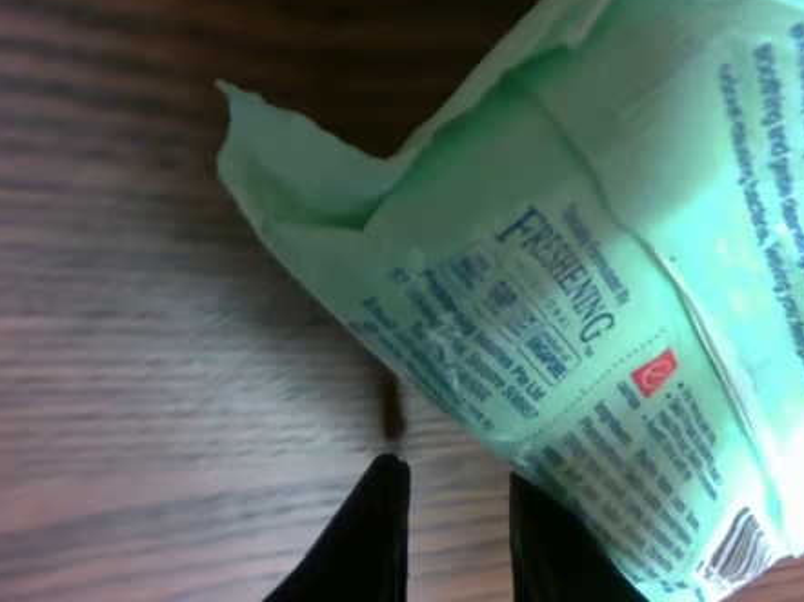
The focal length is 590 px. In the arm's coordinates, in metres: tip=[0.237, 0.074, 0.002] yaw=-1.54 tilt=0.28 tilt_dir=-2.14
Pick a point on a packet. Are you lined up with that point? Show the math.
Packet: at (688, 259)
Going straight down, the gripper lands at: (461, 442)
Error right in the picture ≈ 0.024 m
Error up in the picture ≈ 0.043 m
Picture right, in the arm's axes = (cos(yaw), sin(yaw)) = (cos(-1.54), sin(-1.54)) = (0.031, -1.000)
Picture up, in the arm's axes = (-sin(yaw), cos(yaw)) = (1.000, 0.031)
Move = error right · picture right + error up · picture up = 0.024 · (0.031, -1.000) + 0.043 · (1.000, 0.031) = (0.044, -0.023) m
New position = tip + move = (0.237, 0.074) + (0.044, -0.023) = (0.281, 0.051) m
Distance to move = √(0.044² + (-0.023)²) = 0.050 m
Lined up (within 0.02 m)? 0.050 ≥ 0.02, so no
